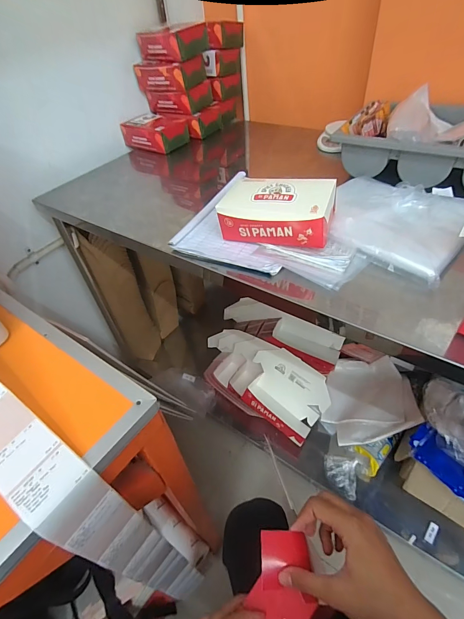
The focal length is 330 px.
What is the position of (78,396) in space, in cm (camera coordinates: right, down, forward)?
(-19.3, 10.9, 40.9)

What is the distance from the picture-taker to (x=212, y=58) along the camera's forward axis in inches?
38.88

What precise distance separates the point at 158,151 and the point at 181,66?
0.724 feet

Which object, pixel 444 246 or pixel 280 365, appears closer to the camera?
pixel 444 246

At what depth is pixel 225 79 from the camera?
102.2cm

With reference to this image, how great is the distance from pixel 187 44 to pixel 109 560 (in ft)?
3.599

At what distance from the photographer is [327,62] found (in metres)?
1.007

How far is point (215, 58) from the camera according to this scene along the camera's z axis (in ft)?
3.234

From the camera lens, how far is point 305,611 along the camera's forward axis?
0.317 meters

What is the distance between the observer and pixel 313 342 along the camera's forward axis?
118.3 cm

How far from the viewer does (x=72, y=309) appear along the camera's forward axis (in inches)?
43.14

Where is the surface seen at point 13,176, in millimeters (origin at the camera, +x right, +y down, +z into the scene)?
(-550, -335, 820)

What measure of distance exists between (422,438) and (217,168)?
1.066 meters

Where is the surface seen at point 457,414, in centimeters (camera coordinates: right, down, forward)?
(56.5, 26.3, 81.9)

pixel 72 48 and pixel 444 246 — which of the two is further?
pixel 72 48

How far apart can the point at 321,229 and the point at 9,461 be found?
0.479 metres

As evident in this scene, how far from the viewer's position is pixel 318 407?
1120 millimetres

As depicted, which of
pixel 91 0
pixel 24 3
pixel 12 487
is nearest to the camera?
pixel 12 487

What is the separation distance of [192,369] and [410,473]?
0.984 metres

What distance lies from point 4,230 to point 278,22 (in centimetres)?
101.2

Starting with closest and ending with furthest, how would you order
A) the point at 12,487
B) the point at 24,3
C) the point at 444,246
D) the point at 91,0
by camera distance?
1. the point at 12,487
2. the point at 444,246
3. the point at 24,3
4. the point at 91,0

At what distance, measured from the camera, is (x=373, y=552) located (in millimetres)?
305
